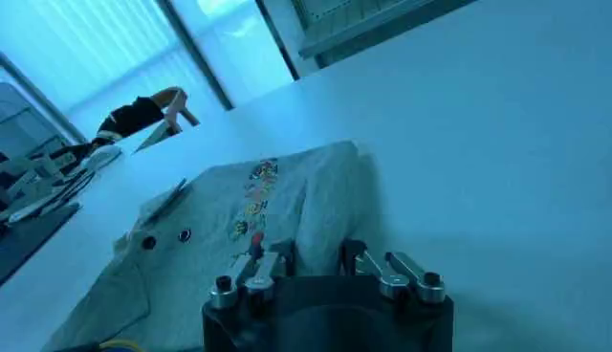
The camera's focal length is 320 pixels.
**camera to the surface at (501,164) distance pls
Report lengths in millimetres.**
About 220 millimetres

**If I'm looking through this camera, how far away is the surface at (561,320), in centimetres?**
About 13.9 centimetres

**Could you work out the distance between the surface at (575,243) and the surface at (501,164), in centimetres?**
About 7.4 centimetres

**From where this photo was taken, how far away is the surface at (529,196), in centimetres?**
About 19.3 centimetres

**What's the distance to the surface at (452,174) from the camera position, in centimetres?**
About 23.2 centimetres

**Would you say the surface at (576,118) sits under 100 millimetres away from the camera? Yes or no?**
No

